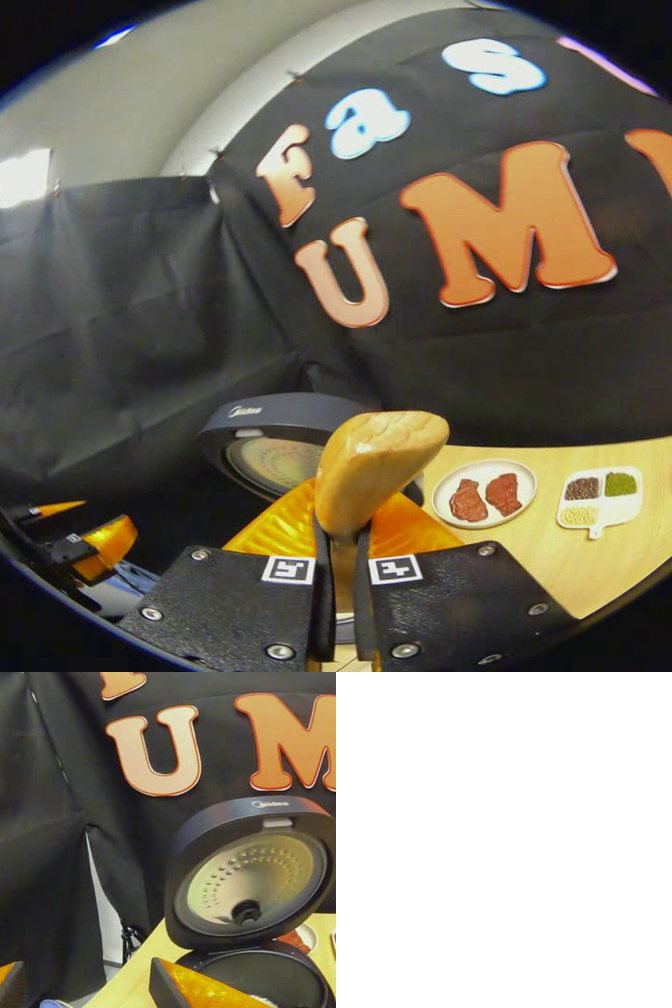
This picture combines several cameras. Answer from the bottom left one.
Q: How far away from the viewer does the surface at (260,964) sit? Answer in a sentence.
A: Along the camera's viewing axis, the surface at (260,964) is 37.4 cm out.
Q: What depth does the camera see the surface at (235,724) at? Answer in a sentence.
A: The z-distance from the camera to the surface at (235,724) is 68.7 cm.
Q: quick check: the rice cooker at (254,918) or the surface at (58,697) closer to cam? Answer in a sentence.
A: Of the rice cooker at (254,918) and the surface at (58,697), the one in front from the camera's view is the rice cooker at (254,918).
Q: Which is nearer in depth, the surface at (95,837) or the surface at (243,678)? Answer in a sentence.
A: Out of the surface at (95,837) and the surface at (243,678), closest to the camera is the surface at (243,678).
Q: Check if the surface at (241,921) is closer to camera than the surface at (298,835). Yes or no?
A: No.
Q: From the surface at (241,921), how far is the rice cooker at (254,918)? Answer in a sentence.
A: In the real scene, the surface at (241,921) and the rice cooker at (254,918) are separated by 2.0 cm, point to point.
